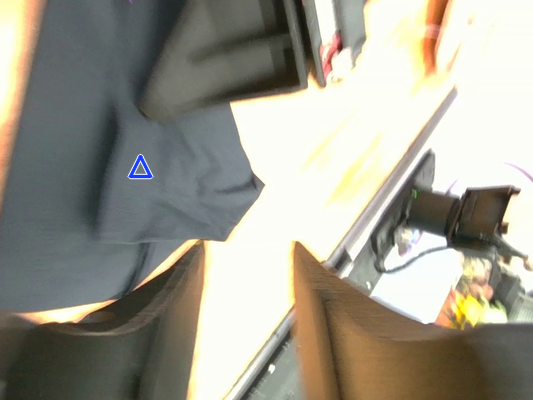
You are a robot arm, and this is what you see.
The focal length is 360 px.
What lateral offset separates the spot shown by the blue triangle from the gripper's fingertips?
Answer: Left 2.3in.
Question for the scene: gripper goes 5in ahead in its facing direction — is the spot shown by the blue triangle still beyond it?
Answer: No.
